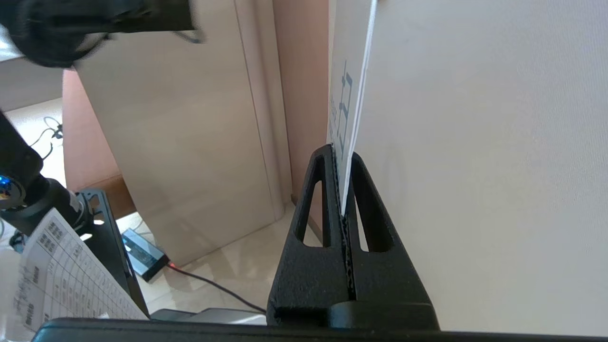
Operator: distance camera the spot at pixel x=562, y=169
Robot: 24.5 centimeters
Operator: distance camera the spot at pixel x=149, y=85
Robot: 63.9 centimeters
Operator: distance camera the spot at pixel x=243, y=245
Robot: 104.4 centimeters
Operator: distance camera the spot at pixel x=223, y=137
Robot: 82.3 centimeters
